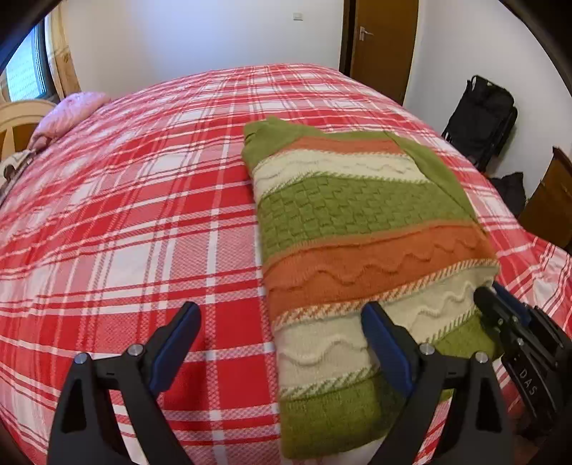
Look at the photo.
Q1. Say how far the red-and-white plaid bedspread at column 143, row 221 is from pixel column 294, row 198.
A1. 6.3 in

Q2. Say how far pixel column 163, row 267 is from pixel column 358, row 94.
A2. 24.5 in

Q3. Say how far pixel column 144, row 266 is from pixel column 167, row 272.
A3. 1.0 in

